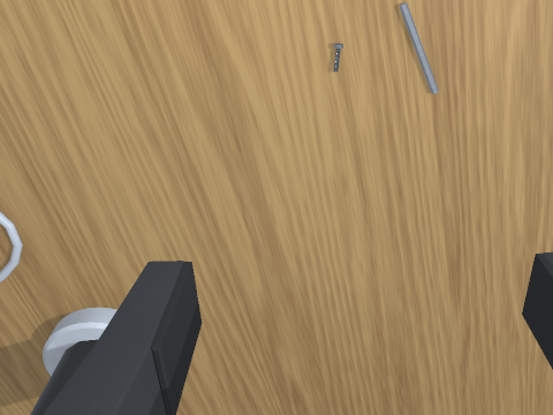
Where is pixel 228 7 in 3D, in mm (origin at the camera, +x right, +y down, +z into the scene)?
(-27, -118, 300)

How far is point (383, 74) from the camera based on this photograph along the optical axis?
314 mm

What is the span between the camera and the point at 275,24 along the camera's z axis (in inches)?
11.94

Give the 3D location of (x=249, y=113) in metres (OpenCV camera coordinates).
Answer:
(-0.017, -0.062, 0.332)

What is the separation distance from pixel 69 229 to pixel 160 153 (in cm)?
9.5

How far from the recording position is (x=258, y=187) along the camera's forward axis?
36.0cm

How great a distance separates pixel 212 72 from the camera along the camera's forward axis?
32.0cm

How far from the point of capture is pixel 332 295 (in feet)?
1.332

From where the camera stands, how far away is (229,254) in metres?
0.390

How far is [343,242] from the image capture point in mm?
380

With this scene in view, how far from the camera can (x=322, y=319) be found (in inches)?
16.52

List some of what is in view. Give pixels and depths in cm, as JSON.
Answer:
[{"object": "bolt", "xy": [338, 55], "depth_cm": 30.6}]
